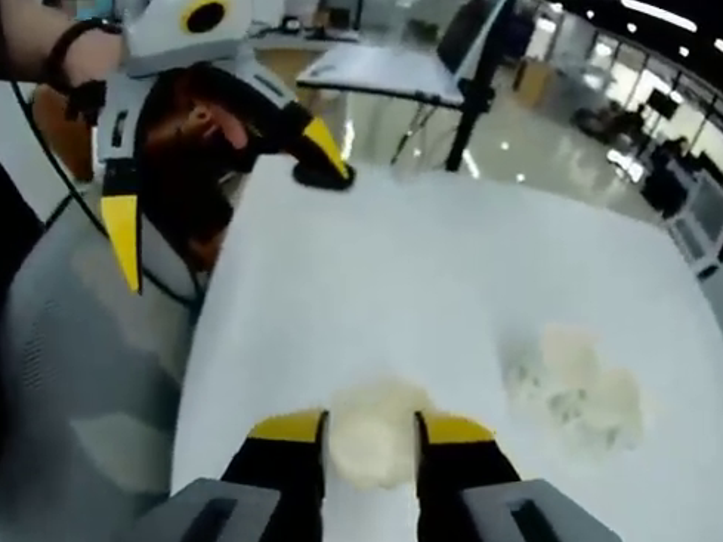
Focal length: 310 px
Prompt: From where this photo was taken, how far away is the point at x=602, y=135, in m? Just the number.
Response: 3.782

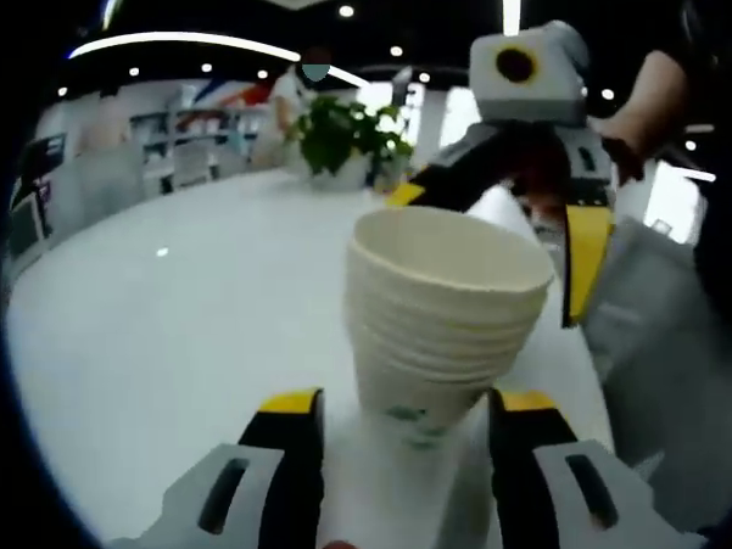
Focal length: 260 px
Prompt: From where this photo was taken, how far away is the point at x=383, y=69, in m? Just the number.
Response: 3.968

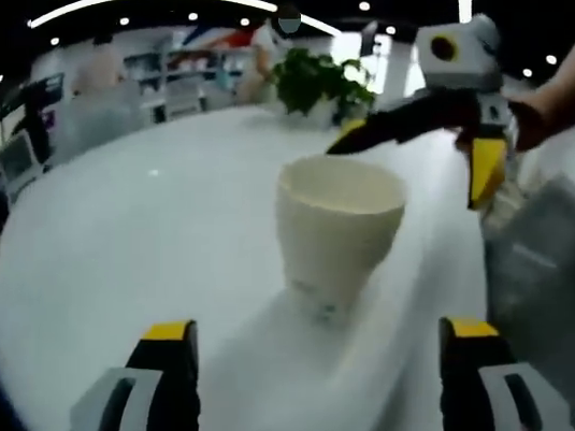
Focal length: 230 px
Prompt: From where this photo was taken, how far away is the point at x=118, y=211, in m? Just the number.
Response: 0.295

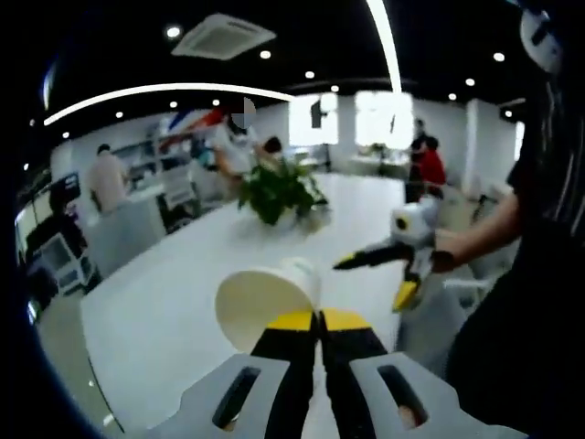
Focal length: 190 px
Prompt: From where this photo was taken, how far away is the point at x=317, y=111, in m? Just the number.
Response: 1.951

